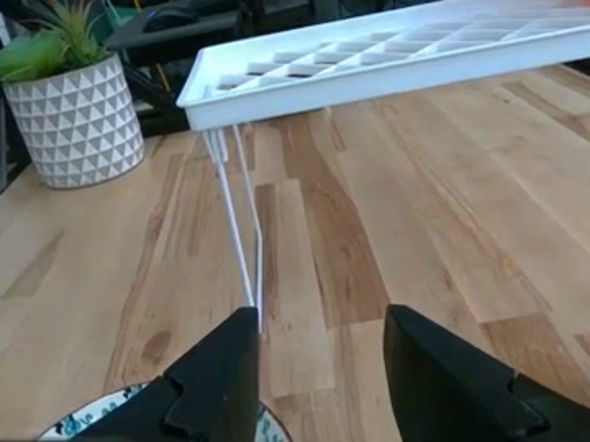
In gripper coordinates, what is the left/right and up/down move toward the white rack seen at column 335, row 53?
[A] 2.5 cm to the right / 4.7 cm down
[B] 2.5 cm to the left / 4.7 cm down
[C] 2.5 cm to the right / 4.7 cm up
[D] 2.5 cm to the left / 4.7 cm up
C
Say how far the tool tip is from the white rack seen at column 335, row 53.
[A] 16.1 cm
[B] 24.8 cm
B
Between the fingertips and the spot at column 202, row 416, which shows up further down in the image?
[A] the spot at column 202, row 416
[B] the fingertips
A
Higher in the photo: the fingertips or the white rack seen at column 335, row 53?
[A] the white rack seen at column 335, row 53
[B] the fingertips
A
